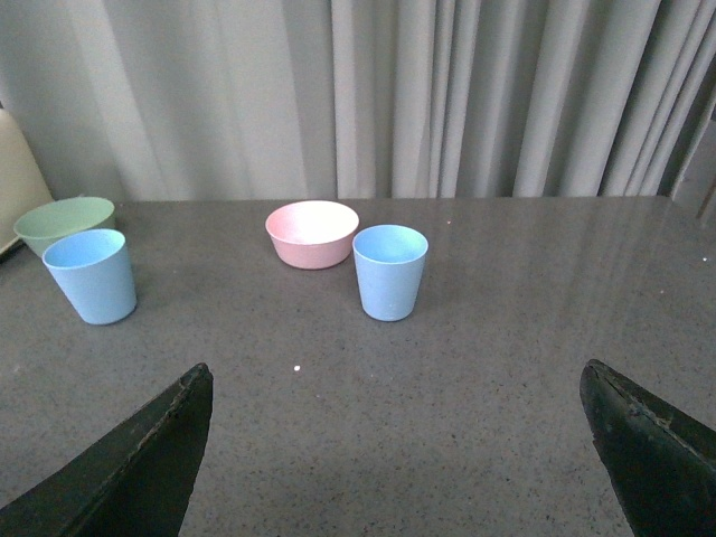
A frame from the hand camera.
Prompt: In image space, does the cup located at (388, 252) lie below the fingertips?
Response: no

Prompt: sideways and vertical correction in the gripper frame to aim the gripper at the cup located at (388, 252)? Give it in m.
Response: right by 0.025, down by 0.159

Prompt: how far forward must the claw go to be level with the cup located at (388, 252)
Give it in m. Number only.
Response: 0.367

